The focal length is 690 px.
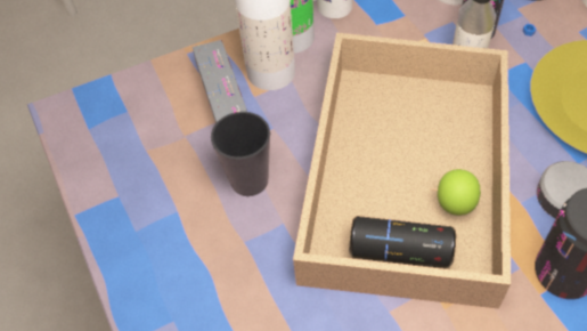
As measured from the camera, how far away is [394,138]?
3.300 ft

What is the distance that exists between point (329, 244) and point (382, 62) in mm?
312

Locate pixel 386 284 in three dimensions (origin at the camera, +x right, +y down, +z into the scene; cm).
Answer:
(11.6, 14.7, 84.5)

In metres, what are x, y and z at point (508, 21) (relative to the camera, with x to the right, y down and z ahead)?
(0.368, -0.247, 1.134)

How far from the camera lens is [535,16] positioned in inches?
44.77

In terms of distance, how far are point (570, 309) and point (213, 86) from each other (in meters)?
0.59

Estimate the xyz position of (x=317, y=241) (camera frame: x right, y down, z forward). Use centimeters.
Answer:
(3.3, 10.1, 92.0)

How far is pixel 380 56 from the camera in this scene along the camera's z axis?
104.4 centimetres

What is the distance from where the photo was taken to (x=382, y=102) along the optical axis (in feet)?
3.43

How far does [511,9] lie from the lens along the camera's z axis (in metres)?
1.15

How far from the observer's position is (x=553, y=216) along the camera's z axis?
0.91 m

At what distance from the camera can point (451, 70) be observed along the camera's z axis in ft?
3.41

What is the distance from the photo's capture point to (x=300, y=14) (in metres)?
1.05

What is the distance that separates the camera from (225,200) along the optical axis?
3.175 feet
